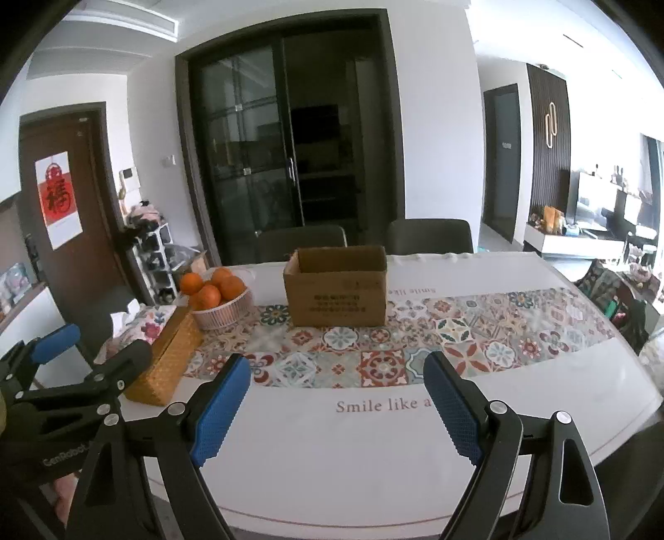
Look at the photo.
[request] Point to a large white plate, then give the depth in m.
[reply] I'd need a view that shows the large white plate, and this one doesn't.
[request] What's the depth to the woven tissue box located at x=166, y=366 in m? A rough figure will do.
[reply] In this image, the depth of the woven tissue box located at x=166, y=366 is roughly 0.5 m.
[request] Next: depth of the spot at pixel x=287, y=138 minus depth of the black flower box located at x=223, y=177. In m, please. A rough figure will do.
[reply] I don't see the black flower box anywhere in the frame.
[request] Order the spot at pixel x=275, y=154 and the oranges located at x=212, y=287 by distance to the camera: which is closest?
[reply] Of the oranges located at x=212, y=287 and the spot at pixel x=275, y=154, the one nearer the lens is the oranges located at x=212, y=287.
